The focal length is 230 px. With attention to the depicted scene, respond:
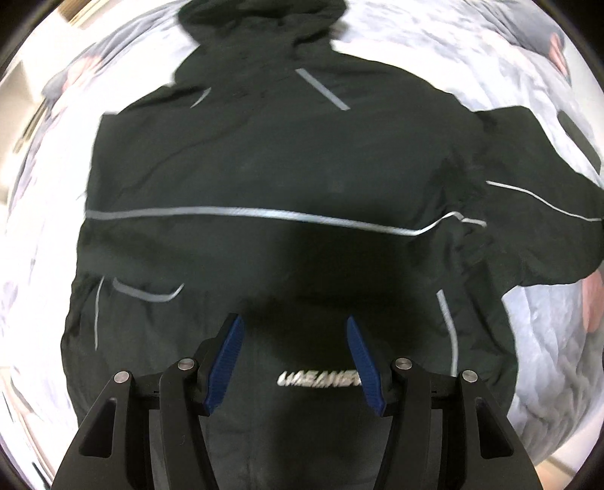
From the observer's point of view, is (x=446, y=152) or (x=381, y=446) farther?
(x=446, y=152)

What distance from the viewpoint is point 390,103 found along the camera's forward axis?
0.201 metres

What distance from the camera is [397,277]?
17.4 cm

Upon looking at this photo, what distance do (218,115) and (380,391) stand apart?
0.944ft

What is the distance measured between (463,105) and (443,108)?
0.044 meters

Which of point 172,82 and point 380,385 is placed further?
point 172,82

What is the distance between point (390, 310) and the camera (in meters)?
0.170

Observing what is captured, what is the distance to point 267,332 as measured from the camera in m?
0.179

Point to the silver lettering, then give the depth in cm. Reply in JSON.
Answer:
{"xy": [319, 379], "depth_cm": 16.6}

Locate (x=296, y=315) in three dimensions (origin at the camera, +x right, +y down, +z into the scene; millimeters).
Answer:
(-1, 47, 179)

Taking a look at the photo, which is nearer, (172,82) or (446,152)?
(446,152)

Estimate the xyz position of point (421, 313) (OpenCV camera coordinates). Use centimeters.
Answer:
(10.0, 4.7, 16.6)

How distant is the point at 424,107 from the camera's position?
0.644 ft

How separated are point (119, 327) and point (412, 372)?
10.63 inches

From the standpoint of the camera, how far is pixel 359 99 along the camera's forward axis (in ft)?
0.675

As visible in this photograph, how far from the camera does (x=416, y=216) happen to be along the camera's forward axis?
0.586 ft

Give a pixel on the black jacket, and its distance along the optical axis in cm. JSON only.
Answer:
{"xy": [272, 166], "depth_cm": 20.4}

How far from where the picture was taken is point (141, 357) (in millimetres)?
184

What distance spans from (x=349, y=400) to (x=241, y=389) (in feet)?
0.298
